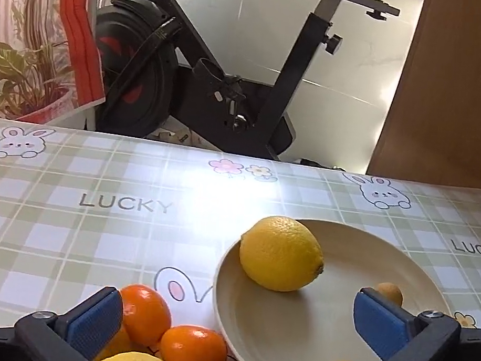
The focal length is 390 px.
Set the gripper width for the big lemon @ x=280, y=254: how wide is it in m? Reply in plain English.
The big lemon @ x=280, y=254 is approximately 0.055m in width.
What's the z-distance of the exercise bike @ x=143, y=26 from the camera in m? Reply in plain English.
Looking through the camera, the exercise bike @ x=143, y=26 is about 1.069m away.
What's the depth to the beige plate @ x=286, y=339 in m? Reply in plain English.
The z-distance from the camera to the beige plate @ x=286, y=339 is 0.265m.
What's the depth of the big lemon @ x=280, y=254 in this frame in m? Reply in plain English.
The z-distance from the camera to the big lemon @ x=280, y=254 is 0.276m.
